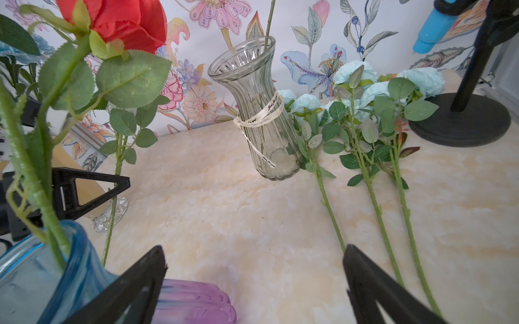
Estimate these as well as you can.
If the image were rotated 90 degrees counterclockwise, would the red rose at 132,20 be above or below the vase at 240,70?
below
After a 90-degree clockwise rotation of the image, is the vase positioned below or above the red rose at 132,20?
below
